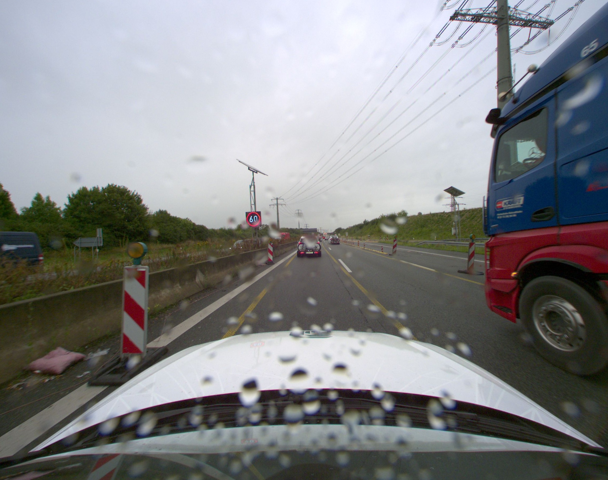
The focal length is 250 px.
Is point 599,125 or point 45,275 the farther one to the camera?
point 45,275

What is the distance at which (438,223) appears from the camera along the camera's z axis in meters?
56.1

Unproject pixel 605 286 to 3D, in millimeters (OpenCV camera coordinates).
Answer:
(2837, 431, 2362)

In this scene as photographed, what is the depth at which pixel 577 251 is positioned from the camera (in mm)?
2598

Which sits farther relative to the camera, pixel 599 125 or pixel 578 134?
pixel 578 134

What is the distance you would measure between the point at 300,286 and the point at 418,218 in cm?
6386

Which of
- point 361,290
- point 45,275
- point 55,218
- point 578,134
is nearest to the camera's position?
point 578,134

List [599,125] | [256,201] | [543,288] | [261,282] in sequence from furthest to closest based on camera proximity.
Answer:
[256,201]
[261,282]
[543,288]
[599,125]

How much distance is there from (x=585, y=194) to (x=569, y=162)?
0.39m

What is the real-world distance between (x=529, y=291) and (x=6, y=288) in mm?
6839

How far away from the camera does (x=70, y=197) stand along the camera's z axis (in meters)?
42.9

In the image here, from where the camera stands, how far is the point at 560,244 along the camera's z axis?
278 cm

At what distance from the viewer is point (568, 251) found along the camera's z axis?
8.77ft

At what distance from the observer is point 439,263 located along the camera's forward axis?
1324 cm

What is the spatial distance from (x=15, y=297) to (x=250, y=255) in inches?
371

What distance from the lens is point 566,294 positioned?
106 inches

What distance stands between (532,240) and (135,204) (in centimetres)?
5559

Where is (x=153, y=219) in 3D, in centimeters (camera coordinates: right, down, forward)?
(-3207, -425, 5453)

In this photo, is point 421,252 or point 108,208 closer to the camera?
point 421,252

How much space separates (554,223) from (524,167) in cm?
85

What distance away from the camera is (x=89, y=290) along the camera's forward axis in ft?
13.0

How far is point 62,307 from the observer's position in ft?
11.5

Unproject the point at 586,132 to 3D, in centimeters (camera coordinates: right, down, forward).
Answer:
(278, -105, 244)
